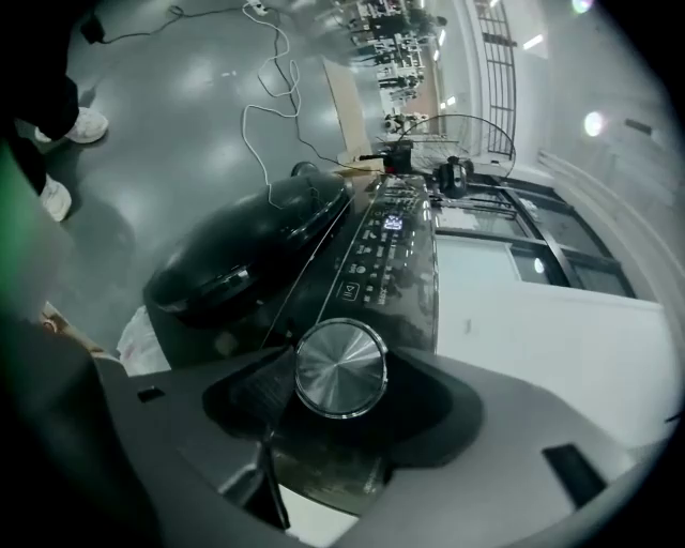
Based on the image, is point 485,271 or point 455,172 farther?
point 485,271

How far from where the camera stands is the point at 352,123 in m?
1.70

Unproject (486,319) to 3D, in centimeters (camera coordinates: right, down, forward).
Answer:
(82.1, 28.5, 72.4)

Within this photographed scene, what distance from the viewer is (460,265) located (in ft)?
4.56

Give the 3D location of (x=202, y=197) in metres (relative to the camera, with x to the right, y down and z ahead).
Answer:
(-0.679, -0.351, 0.592)

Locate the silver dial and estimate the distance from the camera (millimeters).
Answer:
(340, 367), 90 millimeters

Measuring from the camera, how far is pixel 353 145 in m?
1.80

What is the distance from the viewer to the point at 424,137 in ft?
9.93

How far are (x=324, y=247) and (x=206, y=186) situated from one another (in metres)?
0.85

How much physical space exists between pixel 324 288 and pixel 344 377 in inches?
3.30

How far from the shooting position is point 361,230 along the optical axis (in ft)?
0.69

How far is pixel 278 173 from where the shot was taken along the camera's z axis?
96.0 centimetres

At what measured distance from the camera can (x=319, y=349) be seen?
97 mm

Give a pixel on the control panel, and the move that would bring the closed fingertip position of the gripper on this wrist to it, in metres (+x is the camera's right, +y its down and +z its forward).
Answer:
[375, 252], offset (0.043, -0.073, 0.072)

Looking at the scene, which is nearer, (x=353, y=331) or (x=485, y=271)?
(x=353, y=331)

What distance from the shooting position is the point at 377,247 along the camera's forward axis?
183 mm

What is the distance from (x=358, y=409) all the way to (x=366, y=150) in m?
2.92

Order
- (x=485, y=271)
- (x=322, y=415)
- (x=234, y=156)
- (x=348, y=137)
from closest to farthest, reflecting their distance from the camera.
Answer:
(x=322, y=415), (x=234, y=156), (x=485, y=271), (x=348, y=137)

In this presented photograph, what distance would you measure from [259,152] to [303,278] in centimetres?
107.6
